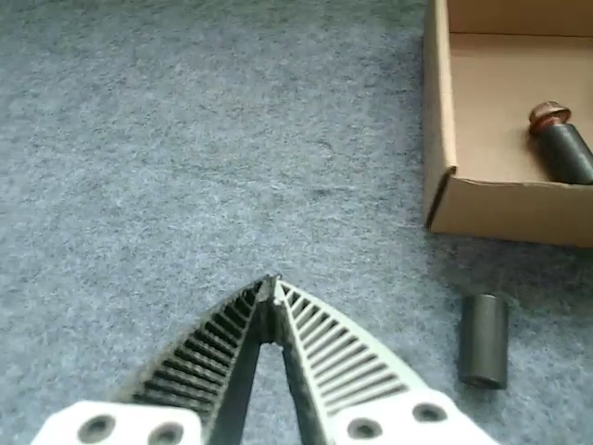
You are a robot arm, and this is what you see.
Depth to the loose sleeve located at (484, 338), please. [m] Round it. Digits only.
0.17

